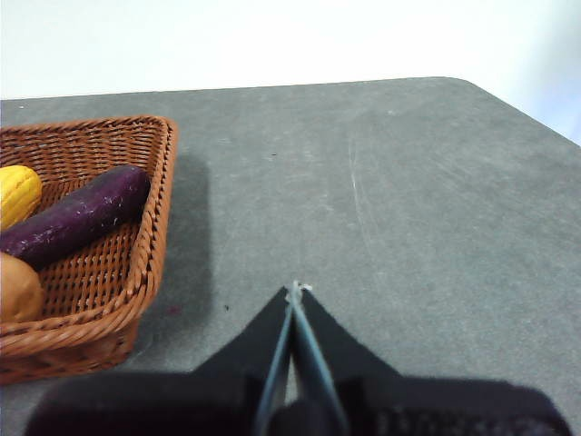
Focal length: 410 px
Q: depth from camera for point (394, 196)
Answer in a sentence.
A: Seen from the camera, point (394, 196) lies at a depth of 0.410 m.
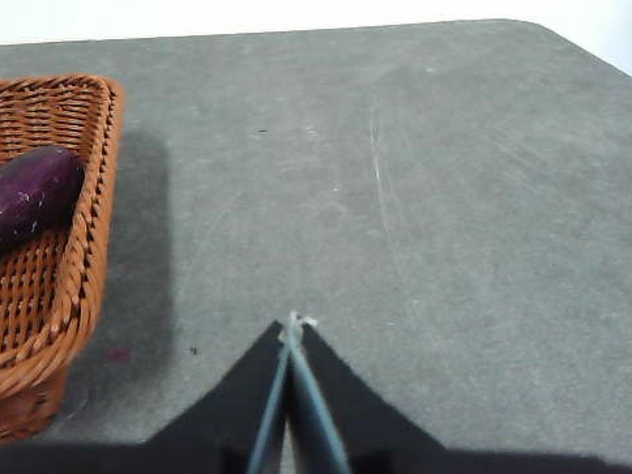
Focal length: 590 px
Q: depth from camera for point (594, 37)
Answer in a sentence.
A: Seen from the camera, point (594, 37) lies at a depth of 0.794 m.
